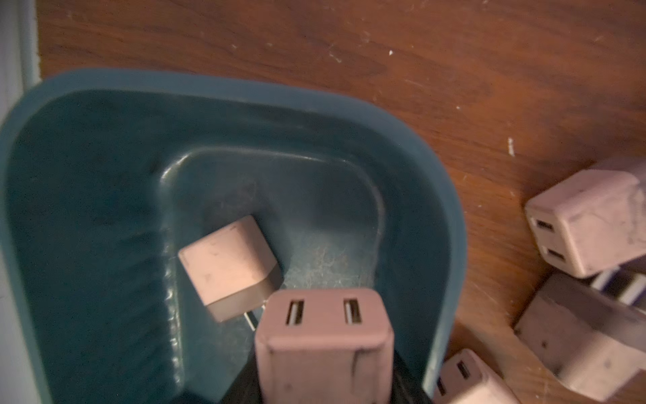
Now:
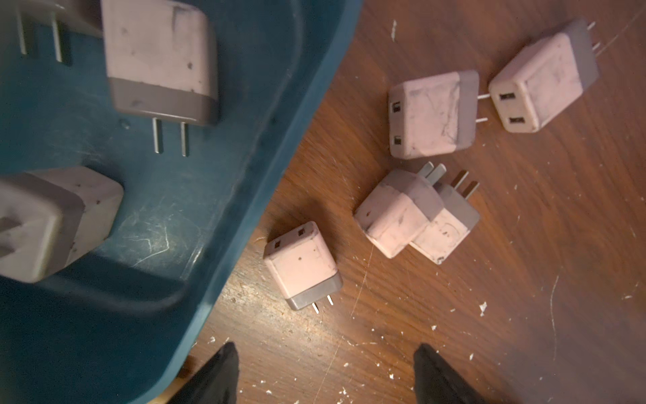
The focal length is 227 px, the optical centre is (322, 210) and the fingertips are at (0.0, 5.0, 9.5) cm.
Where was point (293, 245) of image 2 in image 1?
[464, 395]
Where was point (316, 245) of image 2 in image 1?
[490, 390]
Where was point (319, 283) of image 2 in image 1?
out of view
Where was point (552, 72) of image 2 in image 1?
out of view
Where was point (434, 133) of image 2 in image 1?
[616, 245]
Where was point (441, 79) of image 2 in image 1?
[608, 190]
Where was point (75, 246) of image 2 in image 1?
out of view
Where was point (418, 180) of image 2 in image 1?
[621, 315]
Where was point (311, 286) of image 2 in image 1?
out of view
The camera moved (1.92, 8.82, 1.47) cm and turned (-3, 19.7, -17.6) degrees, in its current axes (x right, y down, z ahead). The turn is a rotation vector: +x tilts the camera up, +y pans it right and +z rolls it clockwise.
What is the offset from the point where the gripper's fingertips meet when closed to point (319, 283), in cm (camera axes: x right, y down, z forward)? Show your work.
Match in image 1: out of view, so can't triangulate
Depth by eye ≈ 15.3 cm
Right of the camera ≈ -0.2 cm
Down from the camera ≈ 4.6 cm
Offset = (right, down, depth) - fingertips = (-0.2, 4.6, 15.3) - (0.0, 5.0, 9.5) = (-0.2, -0.4, 5.8) cm
Between the fingers? no
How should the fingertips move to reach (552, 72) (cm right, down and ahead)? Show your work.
Match in image 1: out of view, so can't triangulate
Depth by eye ≈ 13.4 cm
Right of the camera ≈ 13.6 cm
Down from the camera ≈ -7.7 cm
Offset = (right, down, depth) - fingertips = (13.6, -7.7, 13.4) - (0.0, 5.0, 9.5) = (13.6, -12.7, 3.9) cm
Between the fingers? no
